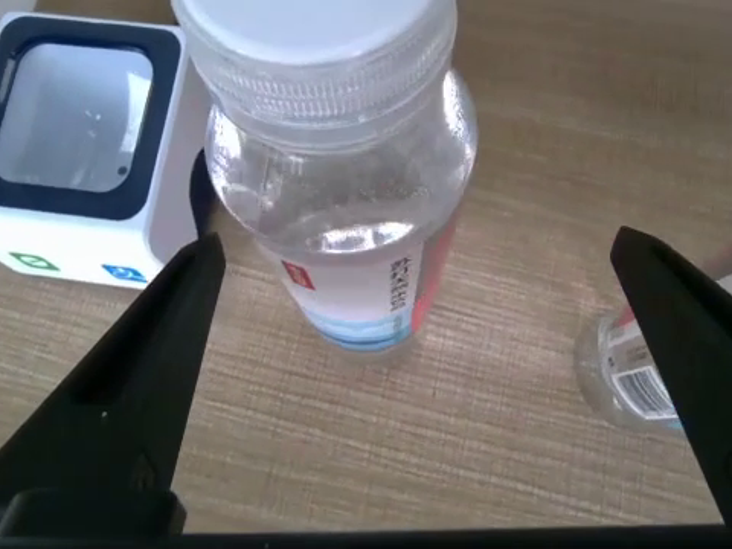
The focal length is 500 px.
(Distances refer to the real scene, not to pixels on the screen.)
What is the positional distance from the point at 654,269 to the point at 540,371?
0.506 ft

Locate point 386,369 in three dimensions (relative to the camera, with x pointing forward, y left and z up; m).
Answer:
(0.247, -0.010, -0.047)

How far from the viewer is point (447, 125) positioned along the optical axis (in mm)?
91

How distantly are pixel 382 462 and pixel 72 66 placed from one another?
0.774 ft

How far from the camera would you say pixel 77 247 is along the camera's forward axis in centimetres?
22.1

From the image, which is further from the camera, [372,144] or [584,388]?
[584,388]

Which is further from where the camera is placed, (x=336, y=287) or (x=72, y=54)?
(x=72, y=54)

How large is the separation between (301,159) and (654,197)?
0.25 meters

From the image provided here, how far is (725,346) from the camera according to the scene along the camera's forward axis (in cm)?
8.1

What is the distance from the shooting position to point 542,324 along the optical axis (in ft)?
0.82

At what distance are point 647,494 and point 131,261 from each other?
260 mm

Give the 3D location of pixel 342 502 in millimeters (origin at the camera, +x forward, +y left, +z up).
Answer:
(229, 11, -106)

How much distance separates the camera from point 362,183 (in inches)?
3.46

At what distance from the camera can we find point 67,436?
71mm

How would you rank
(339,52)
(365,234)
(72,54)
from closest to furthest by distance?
(339,52) → (365,234) → (72,54)

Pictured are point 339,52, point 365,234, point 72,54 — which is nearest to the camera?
point 339,52

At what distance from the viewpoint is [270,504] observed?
0.756 feet

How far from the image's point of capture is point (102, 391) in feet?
0.26

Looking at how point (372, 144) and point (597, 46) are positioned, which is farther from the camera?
point (597, 46)

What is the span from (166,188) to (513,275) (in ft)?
0.57

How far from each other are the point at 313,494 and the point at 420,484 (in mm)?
50

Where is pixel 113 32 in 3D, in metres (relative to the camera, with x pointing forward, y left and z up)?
(0.226, 0.115, 0.110)

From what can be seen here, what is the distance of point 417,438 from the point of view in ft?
0.78
